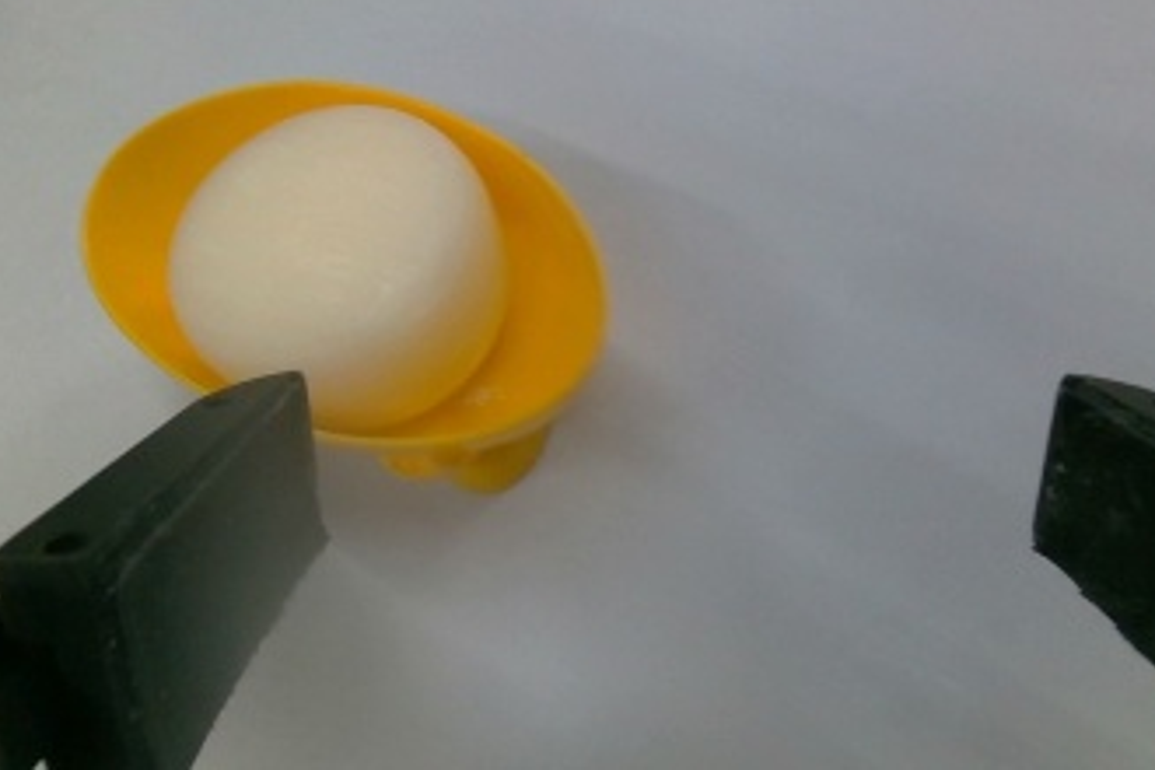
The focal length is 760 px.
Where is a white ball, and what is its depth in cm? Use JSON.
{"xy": [334, 271], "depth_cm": 13.8}
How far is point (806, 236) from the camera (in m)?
0.200
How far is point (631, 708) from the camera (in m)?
0.158
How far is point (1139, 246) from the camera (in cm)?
18.4
